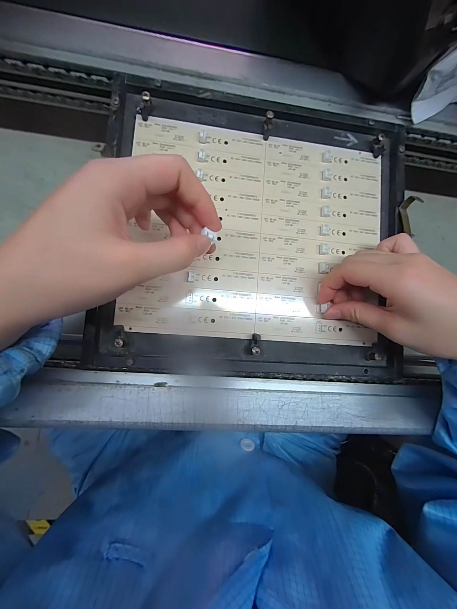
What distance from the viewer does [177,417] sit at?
20.8 cm

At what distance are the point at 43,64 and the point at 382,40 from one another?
12.68 inches

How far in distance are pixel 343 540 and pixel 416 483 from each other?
132 millimetres

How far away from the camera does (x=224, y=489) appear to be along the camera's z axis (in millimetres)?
264

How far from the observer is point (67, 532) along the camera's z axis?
0.628 ft

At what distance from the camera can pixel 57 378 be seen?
7.76 inches

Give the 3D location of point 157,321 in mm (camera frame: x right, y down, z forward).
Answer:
(-66, 16, 222)

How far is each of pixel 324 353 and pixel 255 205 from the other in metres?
0.17

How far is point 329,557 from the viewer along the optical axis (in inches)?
7.80

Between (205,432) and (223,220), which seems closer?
(223,220)

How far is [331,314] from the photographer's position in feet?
0.75

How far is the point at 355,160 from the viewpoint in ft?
0.85

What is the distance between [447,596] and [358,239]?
0.963 feet

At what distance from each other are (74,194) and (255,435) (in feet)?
1.19

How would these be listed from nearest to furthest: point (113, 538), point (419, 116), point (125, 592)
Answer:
point (125, 592)
point (113, 538)
point (419, 116)

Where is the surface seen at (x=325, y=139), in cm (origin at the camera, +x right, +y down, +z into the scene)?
(10.5, -17.8, 25.7)

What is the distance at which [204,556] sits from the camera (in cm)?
20.2

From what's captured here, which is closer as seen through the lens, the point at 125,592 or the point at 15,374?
the point at 15,374

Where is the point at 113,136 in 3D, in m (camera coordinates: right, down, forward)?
(-0.105, -0.153, 0.217)

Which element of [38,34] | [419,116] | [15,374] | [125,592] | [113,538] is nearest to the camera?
[15,374]

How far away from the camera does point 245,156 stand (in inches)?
9.59

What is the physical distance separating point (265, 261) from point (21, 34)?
0.30m

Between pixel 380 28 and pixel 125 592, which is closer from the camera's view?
pixel 125 592
